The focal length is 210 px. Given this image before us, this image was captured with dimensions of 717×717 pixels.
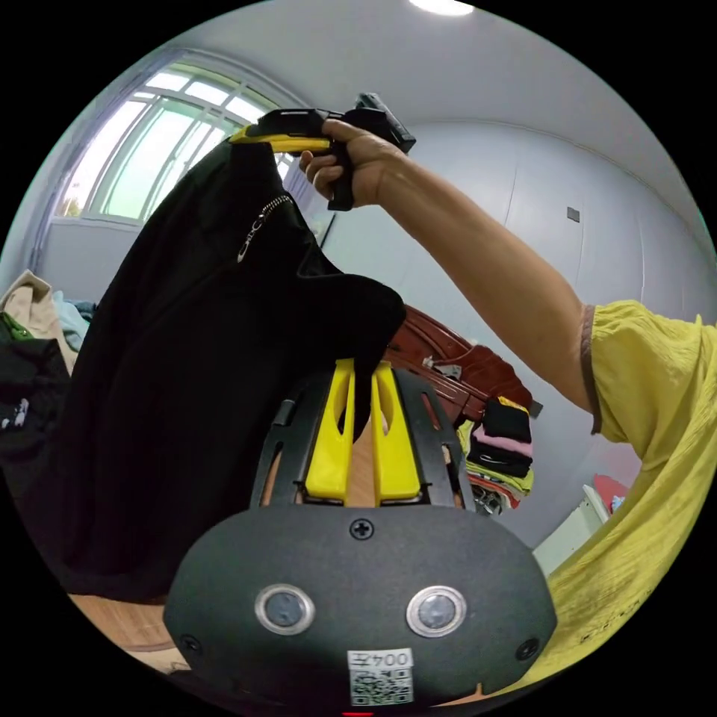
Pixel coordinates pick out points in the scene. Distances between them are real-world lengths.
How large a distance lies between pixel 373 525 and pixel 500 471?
1.215 m

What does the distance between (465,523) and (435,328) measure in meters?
1.464

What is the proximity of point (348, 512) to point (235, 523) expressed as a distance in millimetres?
33

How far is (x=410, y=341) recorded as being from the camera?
145.4 cm

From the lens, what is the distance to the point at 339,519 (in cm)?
4.8

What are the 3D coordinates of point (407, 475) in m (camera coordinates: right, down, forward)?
(0.016, 0.038, 0.066)

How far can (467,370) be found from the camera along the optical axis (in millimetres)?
1316

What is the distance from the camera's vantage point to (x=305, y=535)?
1.71 inches

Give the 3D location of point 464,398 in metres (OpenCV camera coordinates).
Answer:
(0.680, 0.217, 1.260)

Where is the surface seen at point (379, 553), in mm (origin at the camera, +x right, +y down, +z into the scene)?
(5, 48, 40)

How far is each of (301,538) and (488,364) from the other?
4.941 feet

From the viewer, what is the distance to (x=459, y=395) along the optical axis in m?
1.272

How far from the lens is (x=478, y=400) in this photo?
122.9cm

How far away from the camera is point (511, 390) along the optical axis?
47.30 inches

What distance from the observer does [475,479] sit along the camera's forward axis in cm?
88.9

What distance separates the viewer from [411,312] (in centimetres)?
145.4
